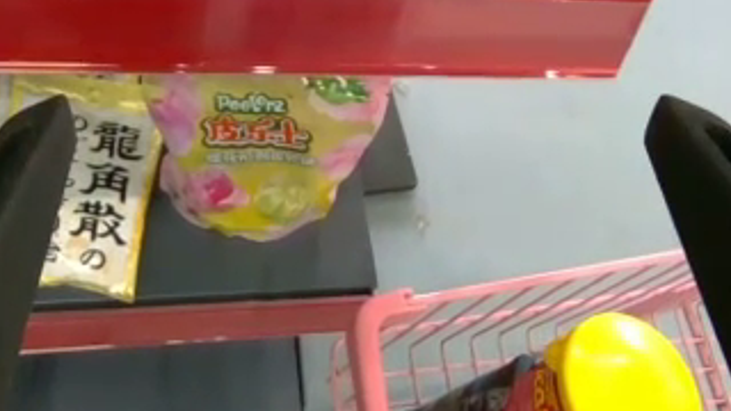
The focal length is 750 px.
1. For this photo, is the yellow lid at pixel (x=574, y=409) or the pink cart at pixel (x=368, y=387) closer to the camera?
The yellow lid is closest.
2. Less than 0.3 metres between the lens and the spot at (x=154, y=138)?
No
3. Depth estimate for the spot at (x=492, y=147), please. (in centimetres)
141.1 centimetres or so.
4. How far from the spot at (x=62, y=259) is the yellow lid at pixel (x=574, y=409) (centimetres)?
They're about 40.6 centimetres apart.
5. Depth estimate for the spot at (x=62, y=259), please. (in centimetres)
Looks like 57.4 centimetres.
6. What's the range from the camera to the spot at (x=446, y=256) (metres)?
I'd estimate 1.290 metres.
